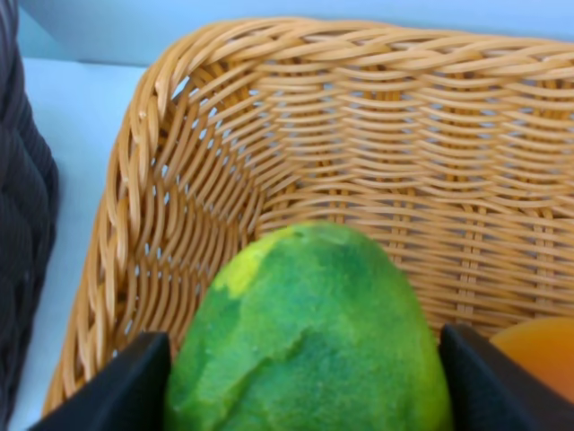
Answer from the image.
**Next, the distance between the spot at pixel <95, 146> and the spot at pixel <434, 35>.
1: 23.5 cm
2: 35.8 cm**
1

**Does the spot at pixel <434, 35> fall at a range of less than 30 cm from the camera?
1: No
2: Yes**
2

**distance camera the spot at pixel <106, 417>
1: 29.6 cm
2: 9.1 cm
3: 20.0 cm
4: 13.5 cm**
2

